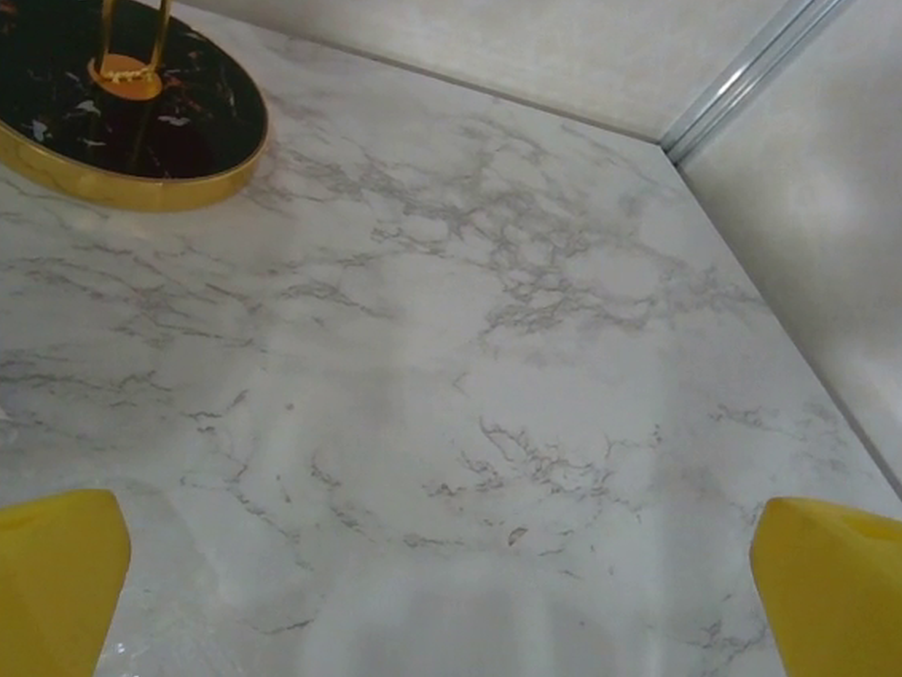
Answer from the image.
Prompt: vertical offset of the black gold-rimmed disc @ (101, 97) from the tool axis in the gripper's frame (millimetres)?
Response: The gripper should go 23 millimetres up.

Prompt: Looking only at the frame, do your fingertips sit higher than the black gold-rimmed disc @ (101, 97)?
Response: No.

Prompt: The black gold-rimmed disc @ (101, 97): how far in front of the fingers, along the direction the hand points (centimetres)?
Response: Around 25.6 centimetres to go.

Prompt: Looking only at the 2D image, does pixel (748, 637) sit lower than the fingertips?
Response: Yes.

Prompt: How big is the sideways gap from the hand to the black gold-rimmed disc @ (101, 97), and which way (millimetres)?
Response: Close to 172 millimetres to the left.

